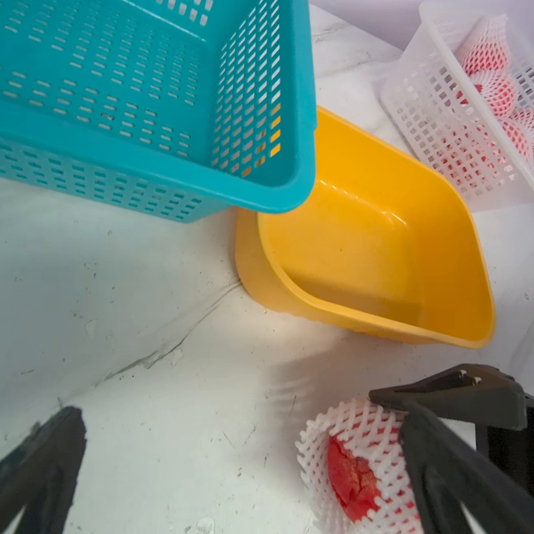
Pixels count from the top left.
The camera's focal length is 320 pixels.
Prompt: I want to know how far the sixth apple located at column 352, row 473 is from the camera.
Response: I'd estimate 18.1 cm.

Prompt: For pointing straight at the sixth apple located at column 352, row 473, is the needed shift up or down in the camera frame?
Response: Head down to aim at the sixth apple located at column 352, row 473.

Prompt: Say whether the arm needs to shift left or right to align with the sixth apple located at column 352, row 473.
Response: From what I can see, right.

